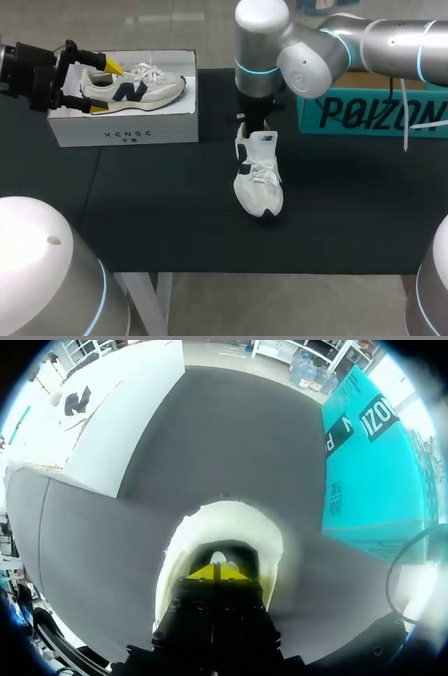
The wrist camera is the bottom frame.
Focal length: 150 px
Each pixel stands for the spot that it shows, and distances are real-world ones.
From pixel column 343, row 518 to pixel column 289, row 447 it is 0.126 meters.
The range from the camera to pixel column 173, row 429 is 0.182 meters.
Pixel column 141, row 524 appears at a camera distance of 0.161 meters.
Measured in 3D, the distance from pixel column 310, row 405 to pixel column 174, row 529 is 0.350 meters.
